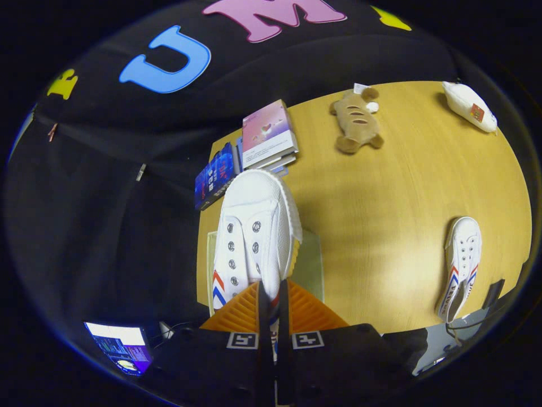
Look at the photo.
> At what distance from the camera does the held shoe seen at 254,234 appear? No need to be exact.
0.15 m
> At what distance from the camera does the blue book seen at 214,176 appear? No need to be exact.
0.69 m
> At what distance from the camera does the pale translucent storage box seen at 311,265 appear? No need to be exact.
0.40 m
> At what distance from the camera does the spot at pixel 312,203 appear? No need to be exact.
0.46 m
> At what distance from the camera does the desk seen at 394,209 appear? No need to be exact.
0.33 m
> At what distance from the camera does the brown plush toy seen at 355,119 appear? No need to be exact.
0.39 m
